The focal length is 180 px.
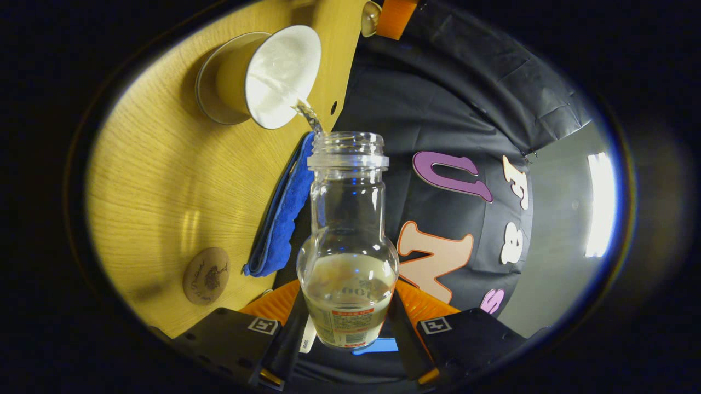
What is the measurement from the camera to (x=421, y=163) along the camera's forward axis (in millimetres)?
599

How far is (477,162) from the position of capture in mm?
641

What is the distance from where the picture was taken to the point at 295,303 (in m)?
0.09

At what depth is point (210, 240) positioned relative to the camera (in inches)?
5.71

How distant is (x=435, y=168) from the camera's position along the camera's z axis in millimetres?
600

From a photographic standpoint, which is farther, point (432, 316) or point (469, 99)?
point (469, 99)

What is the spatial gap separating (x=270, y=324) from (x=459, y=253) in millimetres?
652

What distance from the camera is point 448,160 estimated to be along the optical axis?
618 millimetres

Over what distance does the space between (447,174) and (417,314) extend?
2.115 ft

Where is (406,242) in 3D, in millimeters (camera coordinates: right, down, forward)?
(171, 146, 516)

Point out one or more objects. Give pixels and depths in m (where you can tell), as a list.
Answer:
- round coaster (205,275)
- teacup (273,74)
- bottle (347,235): 0.091 m

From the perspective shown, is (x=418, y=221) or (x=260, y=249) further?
(x=418, y=221)

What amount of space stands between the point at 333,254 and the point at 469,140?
91.4cm

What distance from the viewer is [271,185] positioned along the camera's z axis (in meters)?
0.29

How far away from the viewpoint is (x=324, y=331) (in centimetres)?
9.7

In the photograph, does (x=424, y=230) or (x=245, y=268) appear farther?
(x=424, y=230)

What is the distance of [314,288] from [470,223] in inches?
26.86

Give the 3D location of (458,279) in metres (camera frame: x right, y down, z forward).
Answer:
(0.403, 0.336, 0.507)
